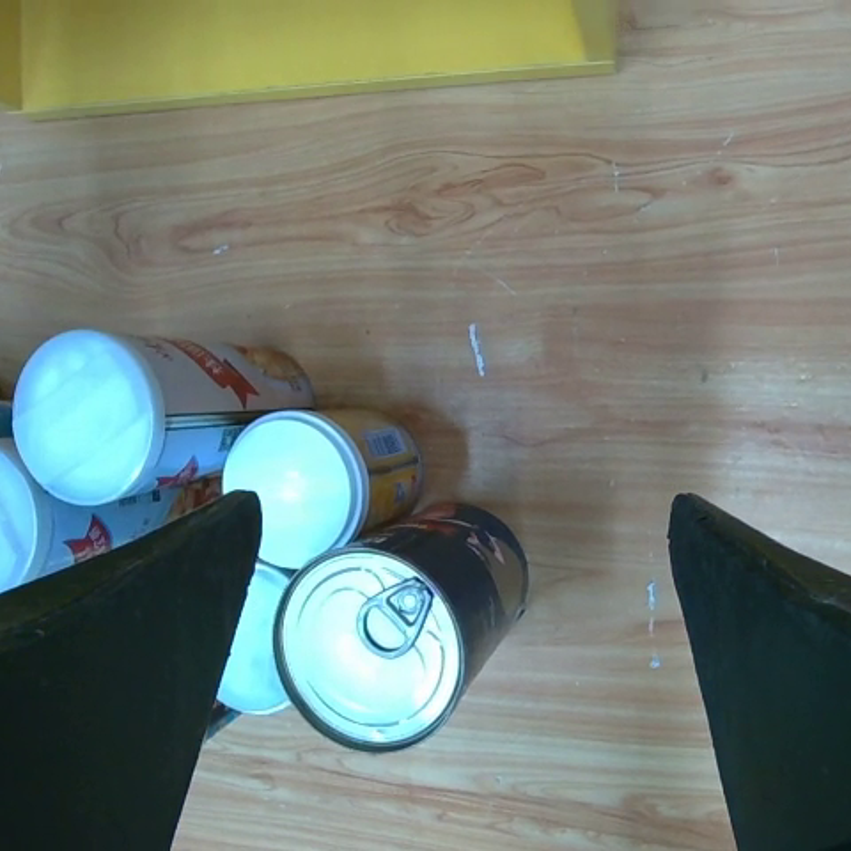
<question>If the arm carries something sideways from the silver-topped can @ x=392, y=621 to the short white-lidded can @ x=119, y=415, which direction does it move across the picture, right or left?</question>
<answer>Left.</answer>
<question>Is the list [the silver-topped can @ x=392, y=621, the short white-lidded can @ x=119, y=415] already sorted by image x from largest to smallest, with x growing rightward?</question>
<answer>Yes.</answer>
